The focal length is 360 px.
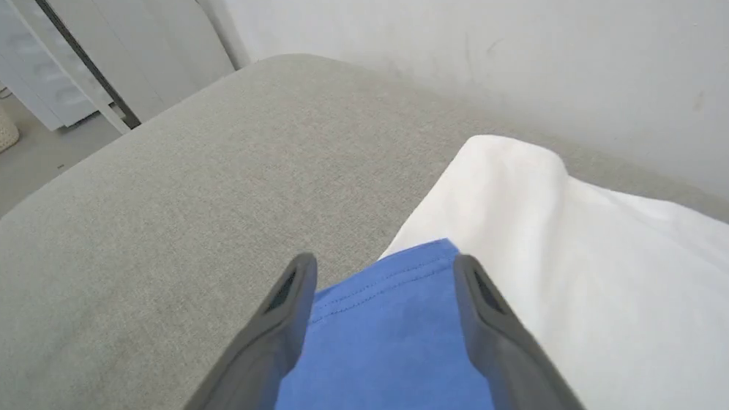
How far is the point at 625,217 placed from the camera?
0.748 ft

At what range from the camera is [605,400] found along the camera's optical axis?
0.15 meters

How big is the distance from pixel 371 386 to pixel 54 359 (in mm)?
217

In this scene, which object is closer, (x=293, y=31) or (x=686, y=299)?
(x=686, y=299)

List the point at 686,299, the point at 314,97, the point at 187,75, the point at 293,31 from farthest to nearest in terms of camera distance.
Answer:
the point at 187,75, the point at 293,31, the point at 314,97, the point at 686,299

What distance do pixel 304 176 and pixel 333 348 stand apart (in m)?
0.16

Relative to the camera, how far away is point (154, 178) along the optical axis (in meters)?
0.35

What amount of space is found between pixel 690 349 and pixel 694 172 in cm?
27.3

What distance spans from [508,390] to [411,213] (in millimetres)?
192

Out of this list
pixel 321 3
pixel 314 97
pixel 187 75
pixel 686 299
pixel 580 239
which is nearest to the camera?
pixel 686 299

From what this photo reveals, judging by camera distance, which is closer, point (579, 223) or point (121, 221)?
point (579, 223)

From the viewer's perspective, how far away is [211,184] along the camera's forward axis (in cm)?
32.0

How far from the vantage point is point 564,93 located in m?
0.40

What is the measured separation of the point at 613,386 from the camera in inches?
6.25

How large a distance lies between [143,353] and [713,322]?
32.3cm

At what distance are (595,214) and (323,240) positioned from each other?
185mm

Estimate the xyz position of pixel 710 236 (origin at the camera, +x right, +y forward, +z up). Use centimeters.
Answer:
(21.9, 21.0, -1.9)

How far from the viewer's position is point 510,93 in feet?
1.50

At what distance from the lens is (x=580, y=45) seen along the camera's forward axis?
35.9 centimetres

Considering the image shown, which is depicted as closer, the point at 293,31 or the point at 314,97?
the point at 314,97

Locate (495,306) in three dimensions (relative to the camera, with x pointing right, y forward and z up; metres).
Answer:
(0.033, 0.087, -0.025)

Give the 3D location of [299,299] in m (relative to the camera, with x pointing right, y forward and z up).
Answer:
(-0.016, 0.090, -0.024)

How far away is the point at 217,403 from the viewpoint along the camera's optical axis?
0.205 feet
